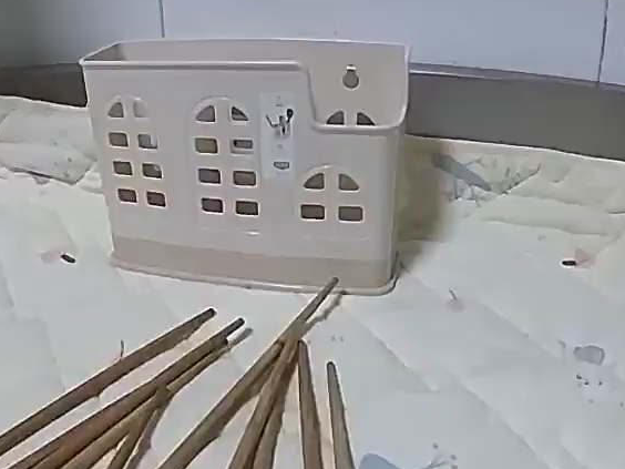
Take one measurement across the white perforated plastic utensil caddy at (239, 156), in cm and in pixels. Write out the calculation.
Real size ≈ 15.6 cm
Edge pixels: (232, 282), (246, 40)
Size in the image = √((246 - 232)² + (282 - 40)²) = 242 px
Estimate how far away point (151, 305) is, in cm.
41.4
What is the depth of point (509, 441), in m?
0.31
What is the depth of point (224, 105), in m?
0.37
